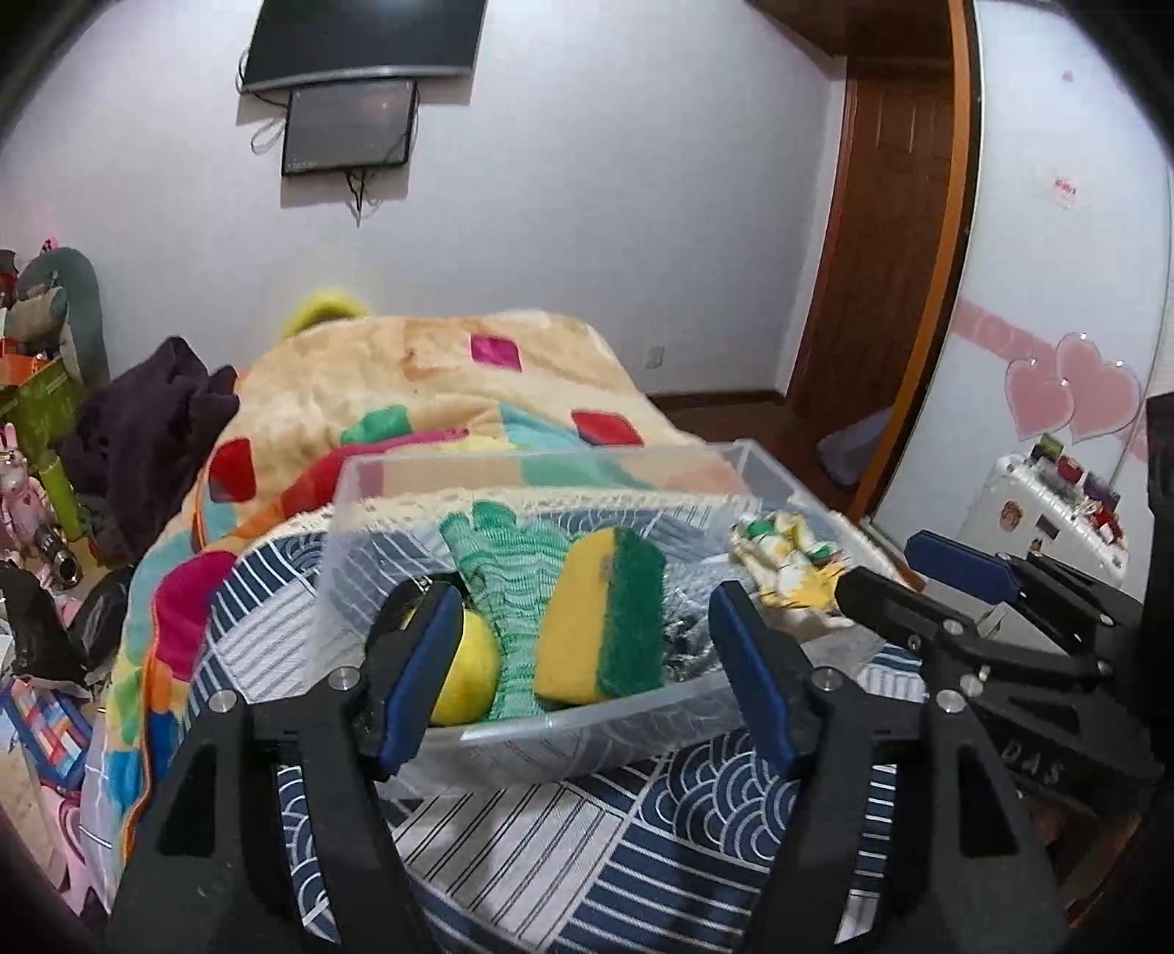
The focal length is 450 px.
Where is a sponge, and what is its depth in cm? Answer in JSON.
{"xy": [601, 637], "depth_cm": 13.7}
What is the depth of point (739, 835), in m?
0.141
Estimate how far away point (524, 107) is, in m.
1.092
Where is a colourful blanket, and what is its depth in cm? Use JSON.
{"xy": [515, 379], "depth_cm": 65.8}
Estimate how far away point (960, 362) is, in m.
0.902
